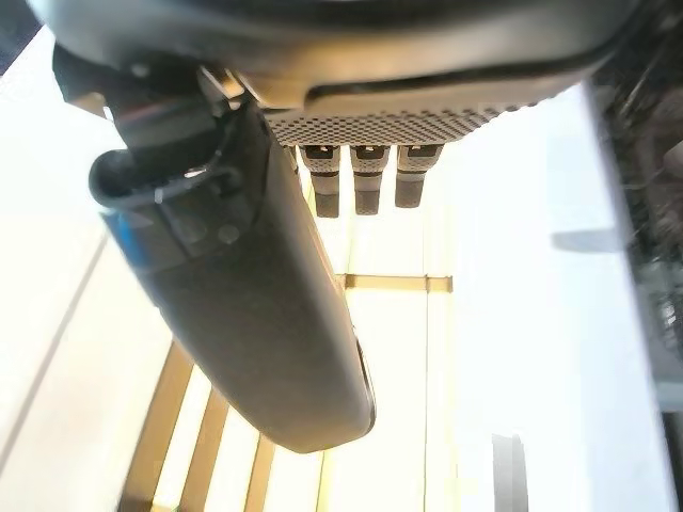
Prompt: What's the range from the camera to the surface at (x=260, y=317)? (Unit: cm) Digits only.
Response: 7

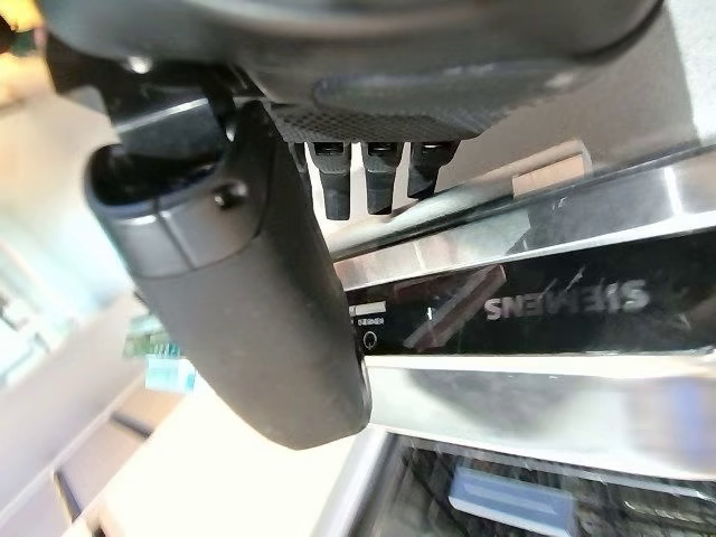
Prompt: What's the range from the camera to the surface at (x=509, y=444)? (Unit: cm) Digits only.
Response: 14

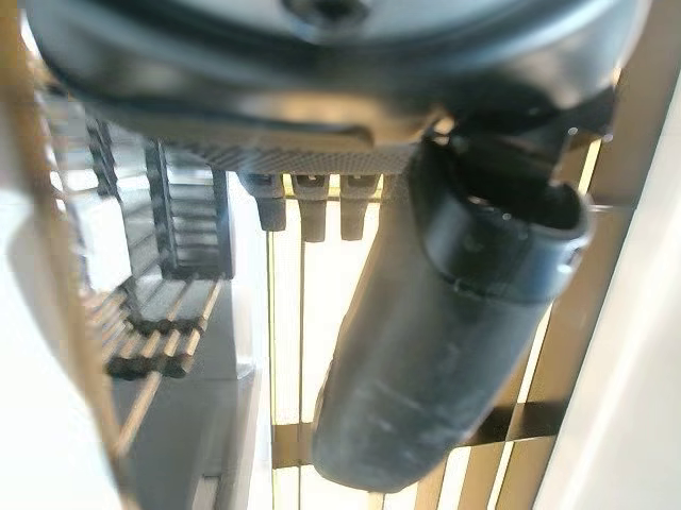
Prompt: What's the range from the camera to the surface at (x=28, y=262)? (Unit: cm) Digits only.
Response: 7

